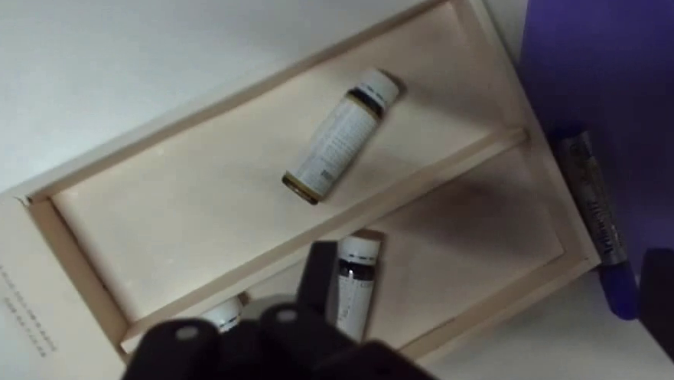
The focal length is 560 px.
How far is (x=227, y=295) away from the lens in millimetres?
300

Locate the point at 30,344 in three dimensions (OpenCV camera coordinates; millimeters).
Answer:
(-149, 76, 290)

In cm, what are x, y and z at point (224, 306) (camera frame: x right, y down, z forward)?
(-5.9, 6.2, 30.3)

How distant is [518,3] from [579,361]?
0.736ft

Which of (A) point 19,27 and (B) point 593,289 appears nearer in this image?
(A) point 19,27

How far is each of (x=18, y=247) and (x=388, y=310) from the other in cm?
19.0

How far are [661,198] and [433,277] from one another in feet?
0.508

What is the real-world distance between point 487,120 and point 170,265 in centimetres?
19.5

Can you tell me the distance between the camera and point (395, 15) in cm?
30.1

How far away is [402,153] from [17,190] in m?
0.193

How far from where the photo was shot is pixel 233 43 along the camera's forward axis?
309 millimetres

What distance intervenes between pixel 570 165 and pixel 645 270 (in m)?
0.174

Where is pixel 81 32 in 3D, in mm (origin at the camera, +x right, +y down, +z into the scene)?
(-130, -80, 303)

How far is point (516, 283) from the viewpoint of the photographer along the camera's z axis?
0.323m

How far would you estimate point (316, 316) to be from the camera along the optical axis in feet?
0.386

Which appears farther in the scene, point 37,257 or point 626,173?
point 626,173

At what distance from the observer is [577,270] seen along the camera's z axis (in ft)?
1.005

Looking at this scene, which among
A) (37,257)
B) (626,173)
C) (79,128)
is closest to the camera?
(37,257)

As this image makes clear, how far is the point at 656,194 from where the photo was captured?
0.335m

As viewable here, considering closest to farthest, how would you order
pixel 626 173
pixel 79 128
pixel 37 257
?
pixel 37 257 → pixel 79 128 → pixel 626 173

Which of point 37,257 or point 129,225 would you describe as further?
point 129,225

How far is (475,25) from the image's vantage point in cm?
30.2

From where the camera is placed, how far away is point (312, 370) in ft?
0.315
